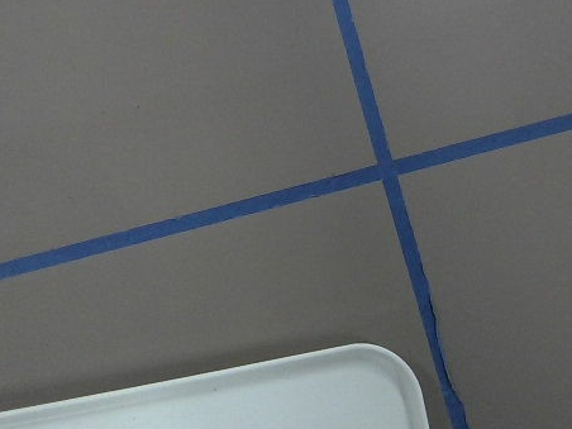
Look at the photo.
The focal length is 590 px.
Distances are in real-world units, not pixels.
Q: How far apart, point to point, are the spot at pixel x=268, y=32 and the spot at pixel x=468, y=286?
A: Measured point to point, the spot at pixel x=268, y=32 and the spot at pixel x=468, y=286 are 8.0 inches apart.
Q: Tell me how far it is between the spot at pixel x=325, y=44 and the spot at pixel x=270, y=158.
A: The vector from the spot at pixel x=325, y=44 to the spot at pixel x=270, y=158 has a length of 3.2 inches.
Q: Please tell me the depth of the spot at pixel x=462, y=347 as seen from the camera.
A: Measured from the camera, the spot at pixel x=462, y=347 is 13.6 inches away.
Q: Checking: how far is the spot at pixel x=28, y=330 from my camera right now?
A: The camera's distance to the spot at pixel x=28, y=330 comes out to 14.5 inches.
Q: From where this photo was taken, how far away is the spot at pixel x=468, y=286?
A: Looking through the camera, the spot at pixel x=468, y=286 is about 13.7 inches away.
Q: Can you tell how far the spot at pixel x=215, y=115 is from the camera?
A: The distance from the camera to the spot at pixel x=215, y=115 is 14.8 inches.
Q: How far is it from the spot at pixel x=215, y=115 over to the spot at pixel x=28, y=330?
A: A string stretched from the spot at pixel x=215, y=115 to the spot at pixel x=28, y=330 would measure 6.8 inches.
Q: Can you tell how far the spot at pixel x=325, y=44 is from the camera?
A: Measured from the camera, the spot at pixel x=325, y=44 is 14.8 inches away.
